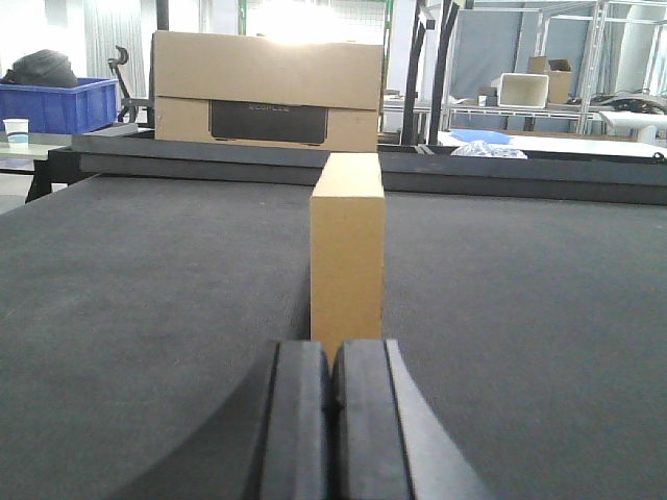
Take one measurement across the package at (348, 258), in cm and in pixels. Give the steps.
True size ≈ 5.2 cm
Endpoints: (311, 258), (384, 258)
Apparent size = 384 − 311 = 73 px
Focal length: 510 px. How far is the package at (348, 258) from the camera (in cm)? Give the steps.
Depth = focal length × true size ÷ apparent size = 510 × 5.2 ÷ 73 = 36.3 cm
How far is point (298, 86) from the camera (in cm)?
103.0
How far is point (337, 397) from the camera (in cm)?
9.5
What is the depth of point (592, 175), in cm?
105.3
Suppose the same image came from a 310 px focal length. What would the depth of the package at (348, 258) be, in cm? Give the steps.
Depth = focal length × true size ÷ apparent size = 310 × 5.2 ÷ 73 = 22.1 cm
